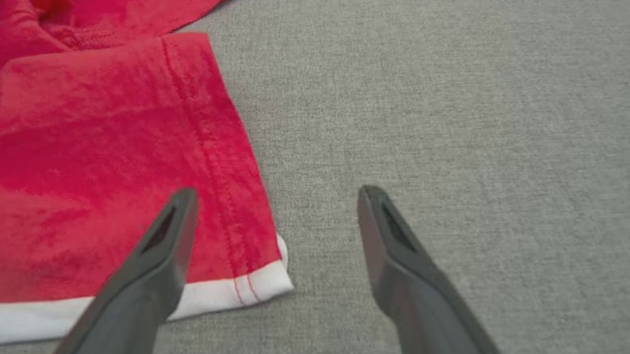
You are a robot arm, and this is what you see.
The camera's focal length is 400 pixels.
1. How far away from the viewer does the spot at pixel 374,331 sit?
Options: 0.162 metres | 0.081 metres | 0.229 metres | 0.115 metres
0.115 metres
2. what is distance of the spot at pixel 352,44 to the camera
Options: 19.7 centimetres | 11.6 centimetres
19.7 centimetres
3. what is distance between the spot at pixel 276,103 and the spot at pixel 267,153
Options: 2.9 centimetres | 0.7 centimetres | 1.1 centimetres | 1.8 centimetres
2.9 centimetres
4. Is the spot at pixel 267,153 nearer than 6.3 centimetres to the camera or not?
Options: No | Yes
No
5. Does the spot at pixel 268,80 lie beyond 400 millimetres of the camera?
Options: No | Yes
No
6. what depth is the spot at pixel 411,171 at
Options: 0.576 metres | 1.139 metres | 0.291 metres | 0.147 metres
0.147 metres
